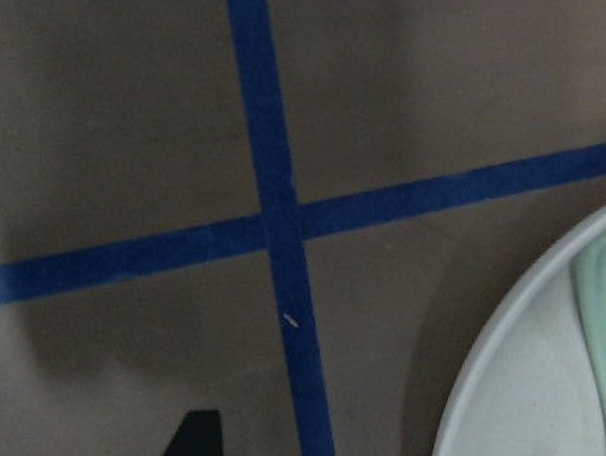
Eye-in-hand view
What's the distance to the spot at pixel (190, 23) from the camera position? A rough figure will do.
17 cm
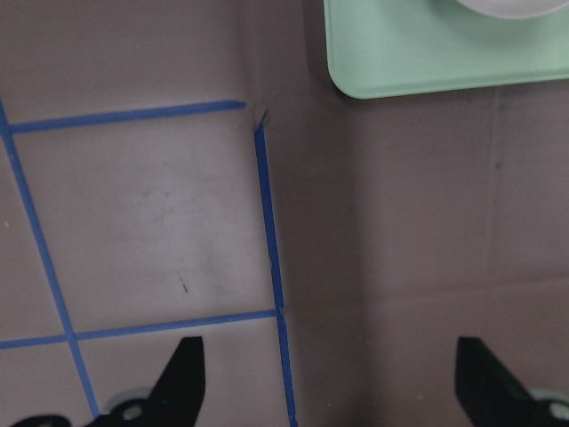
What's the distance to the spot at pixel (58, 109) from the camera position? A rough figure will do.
40 cm
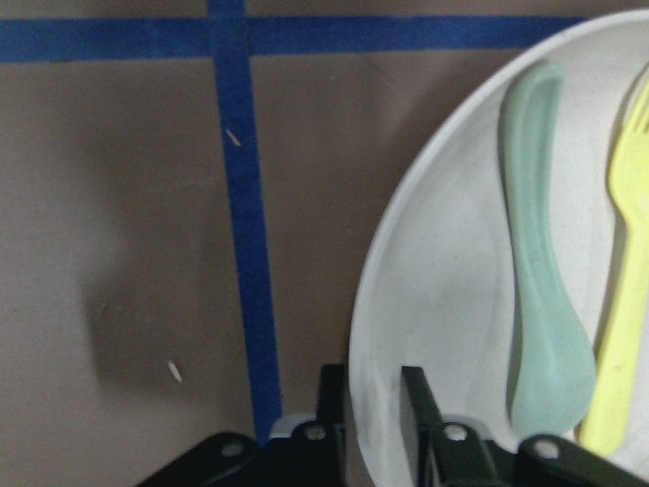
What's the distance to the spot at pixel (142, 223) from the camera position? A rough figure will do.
14 cm
